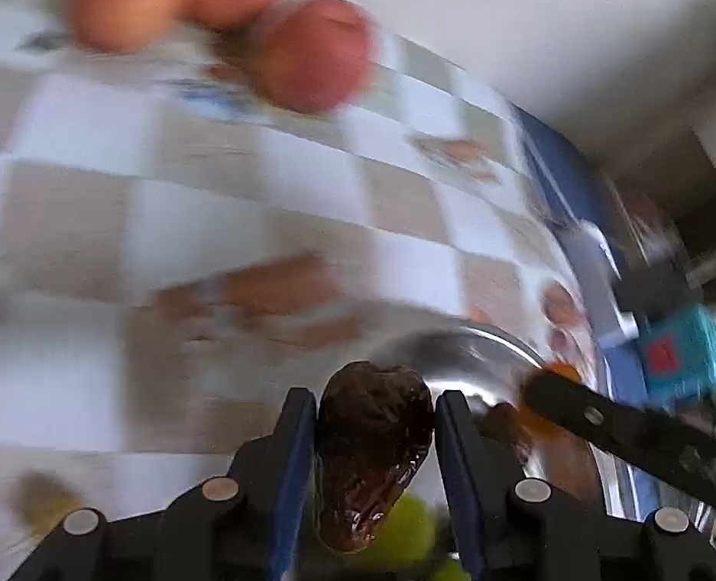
Input: Which is the closer of the two, point [71, 237] or point [400, 419]?
Output: point [400, 419]
Input: Need depth of the dark wrinkled date at [371, 459] from the camera. Answer in metres. Leave out the unit.
Output: 0.119
Input: Point [5, 471] — depth (metres)? Leave out the unit.
Output: 0.126
Input: Between point [617, 526] and the dark wrinkled date at [371, 459], how far is it (metres)? Leave out the unit.
Output: 0.066
Input: What depth would a depth sensor at the camera report for point [412, 75] (metres)? Leave out the unit.
Output: 0.386
Input: Which one is closer up, point [249, 557] or point [153, 13]?
Output: point [249, 557]
Input: Give me the range from the camera to point [617, 526]. Answer in metres. Leave out the unit.
Output: 0.070
